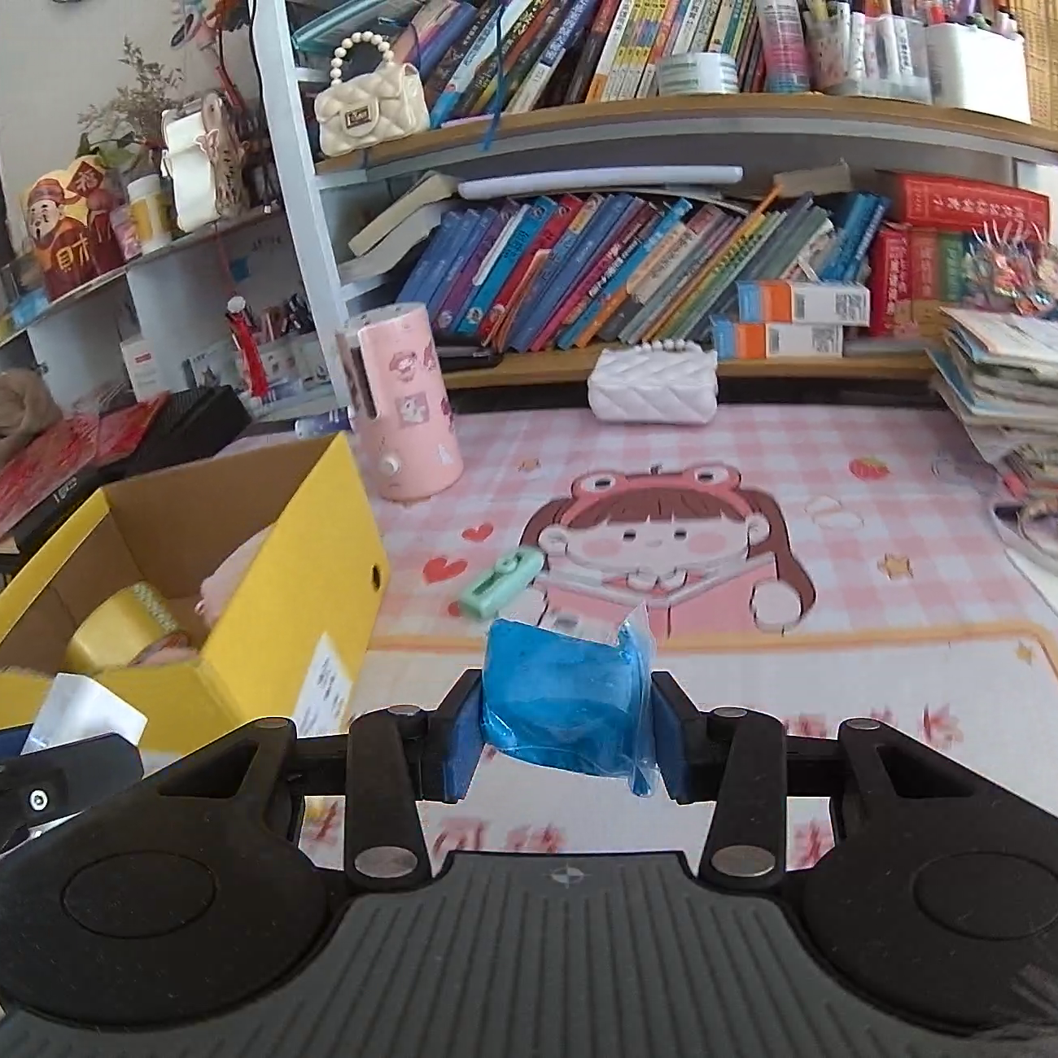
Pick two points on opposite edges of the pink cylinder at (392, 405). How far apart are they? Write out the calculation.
Real size ≈ 8.2 cm
Opposite edges: (355, 415), (446, 391)
Apparent size = √((446 - 355)² + (415 - 391)²) = 94 px
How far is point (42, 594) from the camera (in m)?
0.314
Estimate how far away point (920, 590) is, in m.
0.349
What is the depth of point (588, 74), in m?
0.522
